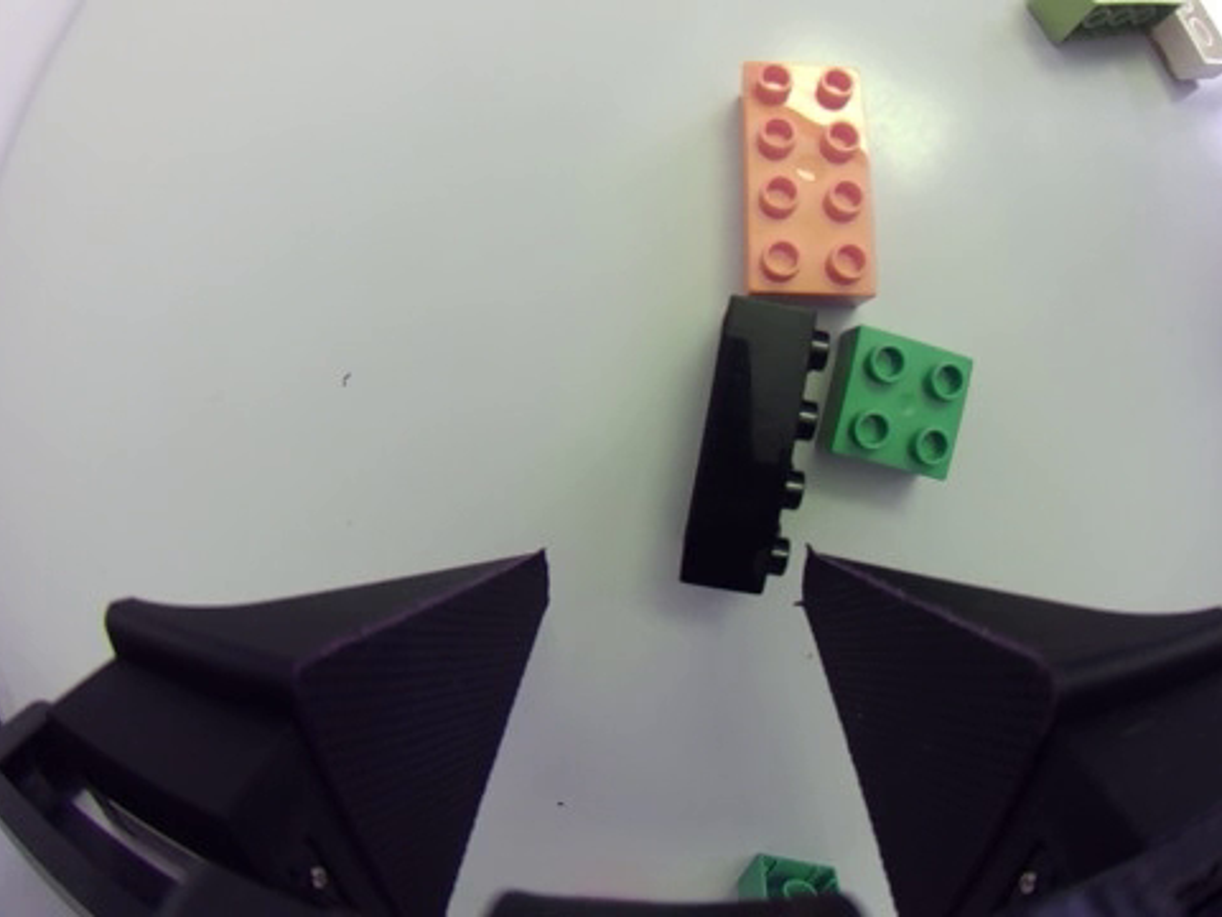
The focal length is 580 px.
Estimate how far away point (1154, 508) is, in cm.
14.4
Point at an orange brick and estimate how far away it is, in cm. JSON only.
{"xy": [808, 174], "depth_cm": 12.9}
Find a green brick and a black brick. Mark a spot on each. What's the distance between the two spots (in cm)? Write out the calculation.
Green brick: at (902, 406), depth: about 13.0 cm
Black brick: at (749, 447), depth: about 12.3 cm
Offset in the image plane: about 3.9 cm
Depth offset = 13.0 - 12.3 = 0.7 cm
Straight-line distance = sqrt(offset in the image plane^2 + depth offset^2) = sqrt(3.9^2 + 0.7^2) = 4.0 cm
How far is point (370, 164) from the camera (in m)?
0.155
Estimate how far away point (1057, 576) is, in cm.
14.7
